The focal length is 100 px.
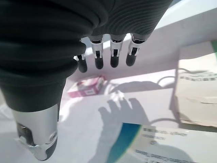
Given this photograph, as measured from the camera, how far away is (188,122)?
0.135 meters

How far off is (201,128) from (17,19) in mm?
189

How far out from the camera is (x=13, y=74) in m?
0.045

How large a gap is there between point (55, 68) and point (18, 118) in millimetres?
35

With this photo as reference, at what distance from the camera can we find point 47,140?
0.070 m

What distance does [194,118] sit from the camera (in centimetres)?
13.4

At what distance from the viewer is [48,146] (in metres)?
0.074

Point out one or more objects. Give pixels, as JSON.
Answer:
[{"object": "blue-and-white medicine box", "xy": [157, 144]}, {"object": "pink box", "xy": [87, 88]}, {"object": "larger white box", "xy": [198, 91]}]

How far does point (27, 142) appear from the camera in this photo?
0.066m

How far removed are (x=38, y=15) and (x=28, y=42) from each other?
1.1 centimetres

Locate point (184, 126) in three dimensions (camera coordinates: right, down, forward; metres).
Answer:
(0.099, 0.058, 0.137)

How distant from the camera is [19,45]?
41 millimetres

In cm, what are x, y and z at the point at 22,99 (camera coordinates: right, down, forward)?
(-4.3, 0.9, 5.2)

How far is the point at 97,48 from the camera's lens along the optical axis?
0.124 metres
